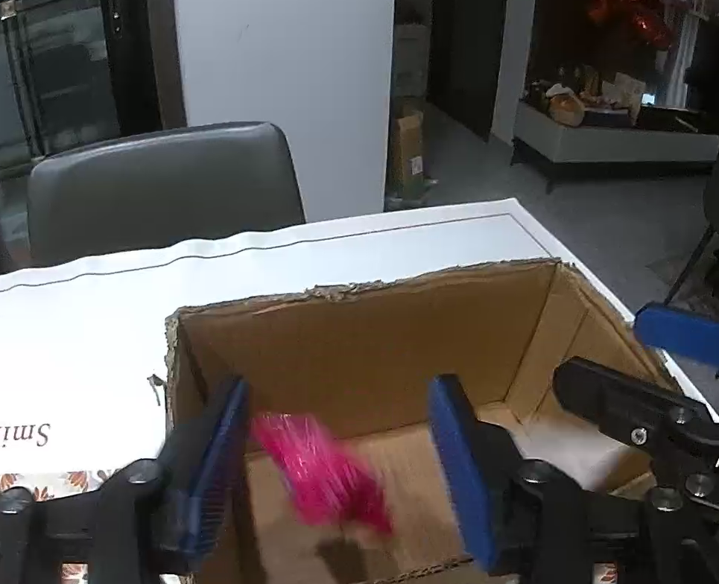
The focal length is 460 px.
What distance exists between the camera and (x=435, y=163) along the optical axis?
242.5cm

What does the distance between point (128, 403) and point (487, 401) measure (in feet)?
0.98

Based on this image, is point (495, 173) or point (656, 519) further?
point (495, 173)

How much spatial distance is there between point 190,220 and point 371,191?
99.7 cm

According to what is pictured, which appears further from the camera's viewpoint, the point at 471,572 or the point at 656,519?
the point at 471,572

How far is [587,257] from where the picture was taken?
1.80 m

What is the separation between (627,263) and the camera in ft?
5.87

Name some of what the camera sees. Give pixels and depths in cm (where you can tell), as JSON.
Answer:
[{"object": "cardboard box", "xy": [345, 344], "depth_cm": 26.1}, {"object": "pink snack packet", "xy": [322, 478]}]

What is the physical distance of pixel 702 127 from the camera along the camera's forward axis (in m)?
2.34

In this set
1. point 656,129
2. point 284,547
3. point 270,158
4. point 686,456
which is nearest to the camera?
point 686,456

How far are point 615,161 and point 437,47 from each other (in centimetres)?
158.6

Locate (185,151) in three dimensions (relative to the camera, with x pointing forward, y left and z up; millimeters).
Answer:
(538, 223, 179)

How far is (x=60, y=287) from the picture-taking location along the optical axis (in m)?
0.46

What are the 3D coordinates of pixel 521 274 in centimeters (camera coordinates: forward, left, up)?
(26.4, -9.8, 1.0)

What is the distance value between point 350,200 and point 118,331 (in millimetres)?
1148

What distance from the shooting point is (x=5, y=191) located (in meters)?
1.16

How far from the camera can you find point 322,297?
0.24 metres

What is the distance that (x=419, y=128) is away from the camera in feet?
4.64
